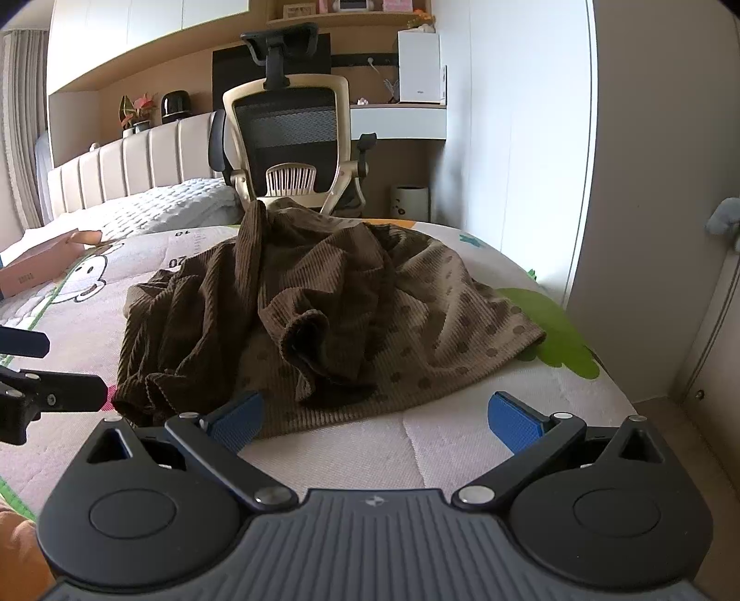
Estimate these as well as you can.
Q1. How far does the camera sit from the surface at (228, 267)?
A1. The camera is 308 mm from the surface at (228, 267).

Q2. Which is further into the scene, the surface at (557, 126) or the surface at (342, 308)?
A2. I think the surface at (557, 126).

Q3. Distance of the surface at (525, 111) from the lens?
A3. 744 mm or so.

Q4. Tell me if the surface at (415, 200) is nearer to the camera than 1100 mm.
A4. No.

